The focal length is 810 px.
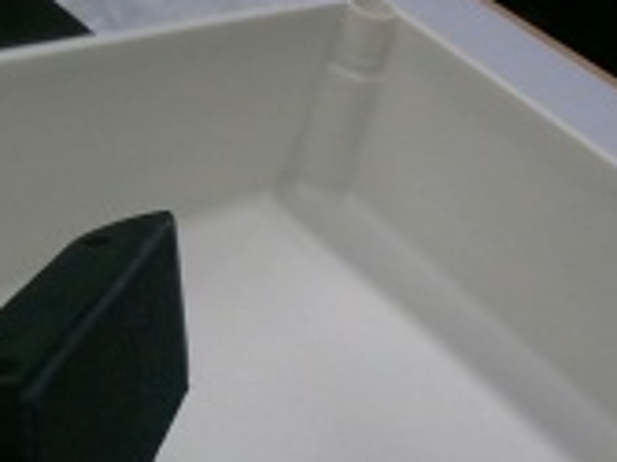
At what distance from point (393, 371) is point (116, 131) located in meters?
0.12

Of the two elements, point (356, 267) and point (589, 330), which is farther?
point (356, 267)

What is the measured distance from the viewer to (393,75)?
0.963 feet

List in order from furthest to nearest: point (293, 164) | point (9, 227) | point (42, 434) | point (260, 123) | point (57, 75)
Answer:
point (293, 164) → point (260, 123) → point (9, 227) → point (57, 75) → point (42, 434)

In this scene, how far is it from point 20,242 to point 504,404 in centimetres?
16.0

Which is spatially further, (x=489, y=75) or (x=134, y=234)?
(x=489, y=75)

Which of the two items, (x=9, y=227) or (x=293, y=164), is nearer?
(x=9, y=227)

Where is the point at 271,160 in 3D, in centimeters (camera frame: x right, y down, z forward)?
(-1.3, -2.7, 30.8)

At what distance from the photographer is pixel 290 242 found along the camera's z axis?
30.1 centimetres

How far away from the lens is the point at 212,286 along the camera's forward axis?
0.28m

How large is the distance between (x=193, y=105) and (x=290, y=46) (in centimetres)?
4.0

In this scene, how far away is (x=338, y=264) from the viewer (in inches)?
11.73

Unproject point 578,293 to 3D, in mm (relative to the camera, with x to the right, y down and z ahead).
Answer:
(90, 21, 261)

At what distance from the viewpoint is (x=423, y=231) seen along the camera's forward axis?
0.994 feet

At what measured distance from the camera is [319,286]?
0.29m

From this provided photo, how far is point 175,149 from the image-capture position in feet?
0.89

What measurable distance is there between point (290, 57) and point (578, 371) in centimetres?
14.7

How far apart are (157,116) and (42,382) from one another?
0.20 metres

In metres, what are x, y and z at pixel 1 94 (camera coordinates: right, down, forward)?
(-0.077, -0.035, 0.215)

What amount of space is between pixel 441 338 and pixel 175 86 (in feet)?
0.41

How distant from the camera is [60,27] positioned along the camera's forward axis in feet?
0.89

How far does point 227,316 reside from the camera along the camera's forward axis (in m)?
0.27

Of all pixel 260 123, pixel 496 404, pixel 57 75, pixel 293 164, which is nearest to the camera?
pixel 57 75
